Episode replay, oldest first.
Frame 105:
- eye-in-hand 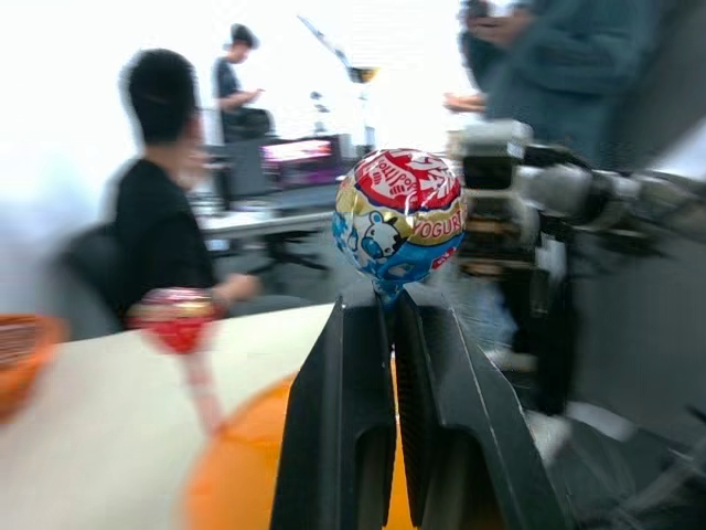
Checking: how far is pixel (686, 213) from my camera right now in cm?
Roughly 34.6 cm.
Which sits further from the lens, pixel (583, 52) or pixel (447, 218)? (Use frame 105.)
Pixel (583, 52).
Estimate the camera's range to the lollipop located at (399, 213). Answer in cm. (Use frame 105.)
Roughly 7.6 cm.
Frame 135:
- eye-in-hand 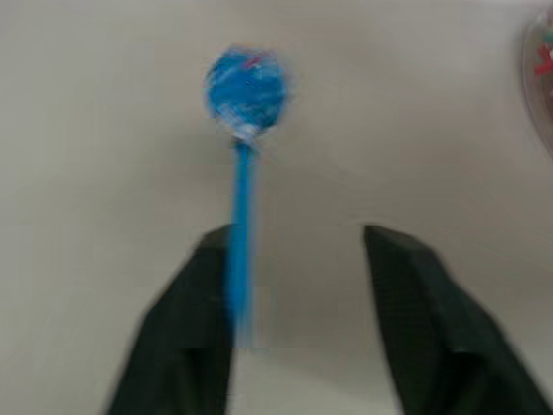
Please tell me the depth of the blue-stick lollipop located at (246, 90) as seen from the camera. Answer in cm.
Roughly 10.7 cm.
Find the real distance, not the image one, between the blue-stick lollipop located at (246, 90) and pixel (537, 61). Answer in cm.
Roughly 14.3 cm.
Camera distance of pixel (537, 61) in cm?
Roughly 16.7 cm.
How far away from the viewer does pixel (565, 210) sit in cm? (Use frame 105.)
Roughly 34.1 cm.
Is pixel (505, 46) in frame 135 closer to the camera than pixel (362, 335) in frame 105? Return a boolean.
False
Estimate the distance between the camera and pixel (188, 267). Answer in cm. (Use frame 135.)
Roughly 7.4 cm.
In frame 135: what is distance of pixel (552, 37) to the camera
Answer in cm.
Roughly 16.2 cm.
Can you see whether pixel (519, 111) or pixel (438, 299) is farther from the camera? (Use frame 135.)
Pixel (519, 111).
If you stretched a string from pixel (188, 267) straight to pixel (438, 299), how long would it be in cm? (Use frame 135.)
Roughly 4.7 cm.
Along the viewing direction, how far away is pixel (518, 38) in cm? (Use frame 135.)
Roughly 17.5 cm.
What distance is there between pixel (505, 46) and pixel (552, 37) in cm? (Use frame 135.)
Roughly 1.7 cm.
